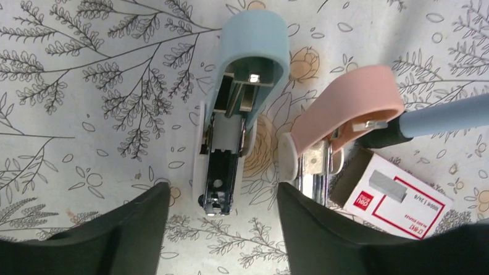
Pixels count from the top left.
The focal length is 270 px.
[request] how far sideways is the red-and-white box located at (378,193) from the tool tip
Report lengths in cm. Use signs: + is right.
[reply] 9.0
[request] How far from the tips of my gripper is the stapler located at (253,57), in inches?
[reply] 3.3
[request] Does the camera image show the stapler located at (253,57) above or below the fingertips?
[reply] above
